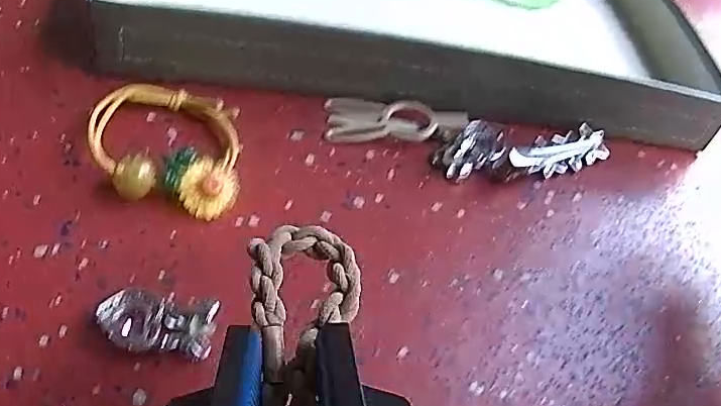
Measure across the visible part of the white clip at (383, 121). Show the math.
True size ≈ 5.6 cm
Edges: (326, 121), (469, 121)
Size in the image = 469 − 326 = 143 px
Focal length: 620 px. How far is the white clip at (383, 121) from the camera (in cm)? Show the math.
Depth = focal length × true size / size in the image = 620 × 5.6 / 143 = 24.3 cm
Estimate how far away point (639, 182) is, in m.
0.245
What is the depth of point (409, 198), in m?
0.219
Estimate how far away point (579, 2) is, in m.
0.326
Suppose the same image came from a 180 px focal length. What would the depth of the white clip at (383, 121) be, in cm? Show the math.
Depth = focal length × true size / size in the image = 180 × 5.6 / 143 = 7.0 cm
